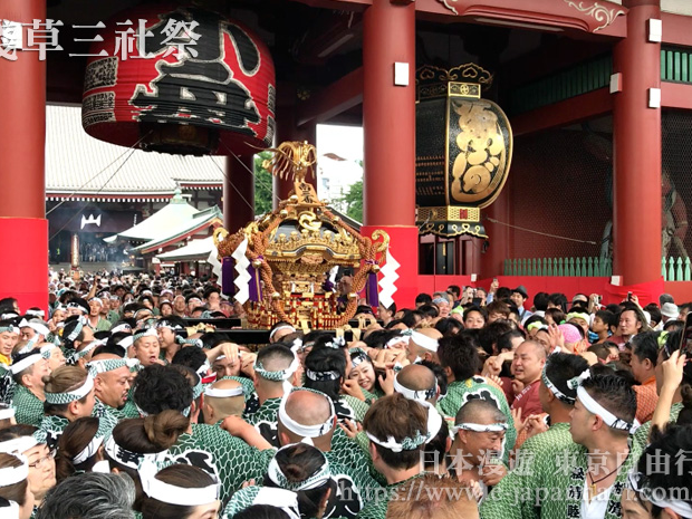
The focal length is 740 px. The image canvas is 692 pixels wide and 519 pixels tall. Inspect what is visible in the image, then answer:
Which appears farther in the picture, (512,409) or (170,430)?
(512,409)

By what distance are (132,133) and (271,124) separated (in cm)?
272

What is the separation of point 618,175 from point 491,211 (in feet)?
13.9

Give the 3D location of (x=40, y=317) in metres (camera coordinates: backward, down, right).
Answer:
(-8.70, 0.68, -3.59)

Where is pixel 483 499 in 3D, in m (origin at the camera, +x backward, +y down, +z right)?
(-3.37, 1.09, 0.62)

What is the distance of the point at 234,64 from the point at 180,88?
1.12 metres

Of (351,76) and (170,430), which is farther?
(351,76)

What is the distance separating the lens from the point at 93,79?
12.7 m

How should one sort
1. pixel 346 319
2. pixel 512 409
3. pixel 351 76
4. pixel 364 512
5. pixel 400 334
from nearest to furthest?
pixel 364 512 < pixel 512 409 < pixel 400 334 < pixel 346 319 < pixel 351 76

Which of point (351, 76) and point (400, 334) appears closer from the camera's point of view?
point (400, 334)

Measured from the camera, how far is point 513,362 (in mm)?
4893

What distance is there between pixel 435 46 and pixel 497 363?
13013mm

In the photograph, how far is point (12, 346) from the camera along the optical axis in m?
6.81

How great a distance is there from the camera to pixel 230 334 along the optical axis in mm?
9198

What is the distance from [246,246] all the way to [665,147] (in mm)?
11420

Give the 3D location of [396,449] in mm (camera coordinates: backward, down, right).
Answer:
(-3027, 772, 207)

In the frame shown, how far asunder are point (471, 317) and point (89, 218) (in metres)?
32.2

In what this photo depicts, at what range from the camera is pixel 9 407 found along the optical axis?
3859 millimetres

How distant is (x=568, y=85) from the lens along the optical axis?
16.5 metres

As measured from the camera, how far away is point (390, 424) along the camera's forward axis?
10.0 ft

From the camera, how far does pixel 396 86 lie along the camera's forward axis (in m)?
12.7

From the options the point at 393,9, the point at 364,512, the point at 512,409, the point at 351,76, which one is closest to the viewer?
the point at 364,512

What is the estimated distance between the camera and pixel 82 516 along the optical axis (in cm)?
231
